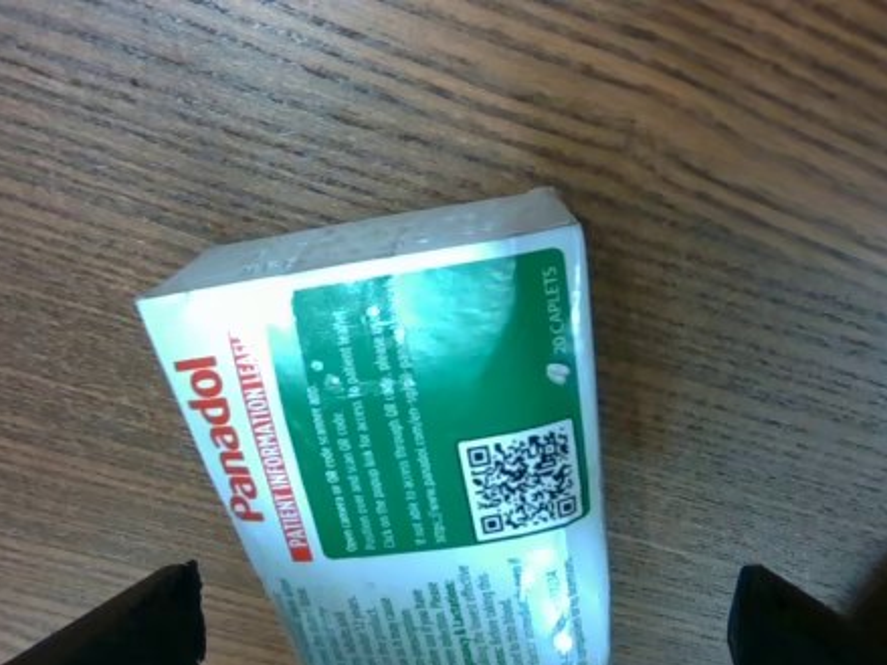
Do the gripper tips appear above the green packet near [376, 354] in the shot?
No.
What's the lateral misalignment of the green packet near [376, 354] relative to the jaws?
10 mm left.
